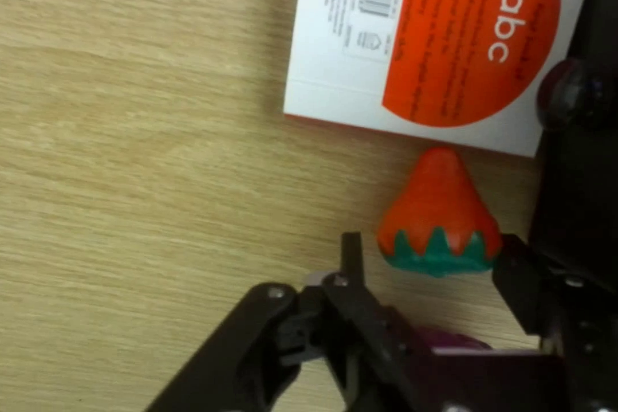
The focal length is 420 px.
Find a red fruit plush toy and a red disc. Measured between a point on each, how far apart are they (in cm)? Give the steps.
Red fruit plush toy: pixel (441, 195), depth ~ 15.2 cm
Red disc: pixel (469, 63), depth ~ 15.4 cm
Gap in the image plane ~ 4.9 cm
Depth gap = 15.4 - 15.2 = 0.2 cm
Distance = sqrt(gap in the image plane**2 + depth gap**2) = sqrt(4.9**2 + 0.2**2) = 4.9 cm
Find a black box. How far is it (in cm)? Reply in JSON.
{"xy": [595, 172], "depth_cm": 13.7}
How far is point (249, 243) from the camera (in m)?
0.178
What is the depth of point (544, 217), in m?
0.167
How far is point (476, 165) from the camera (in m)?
0.178
